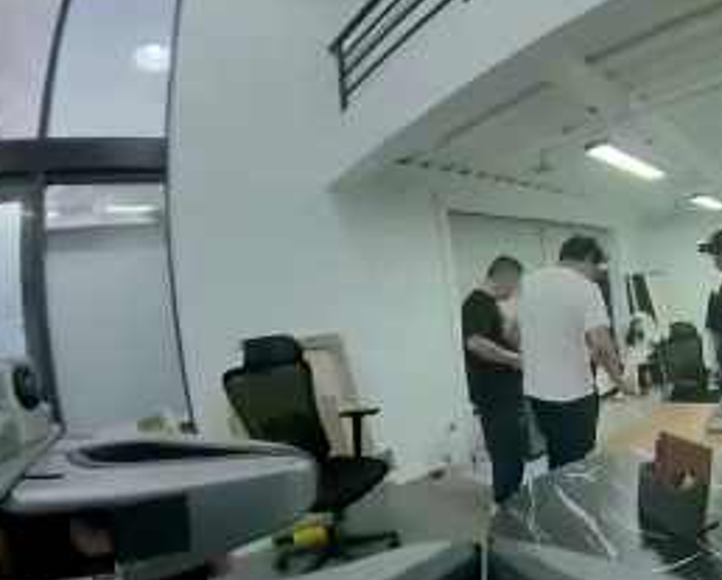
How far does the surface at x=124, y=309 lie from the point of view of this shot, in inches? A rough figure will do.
~125 inches.

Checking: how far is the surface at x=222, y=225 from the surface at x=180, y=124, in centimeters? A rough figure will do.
~85 centimeters.

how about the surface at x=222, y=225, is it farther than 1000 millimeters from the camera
Yes.

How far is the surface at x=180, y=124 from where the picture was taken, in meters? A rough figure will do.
~3.26 meters.

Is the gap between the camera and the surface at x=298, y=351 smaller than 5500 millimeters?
Yes.

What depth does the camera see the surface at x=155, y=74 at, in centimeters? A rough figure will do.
~344 centimeters.

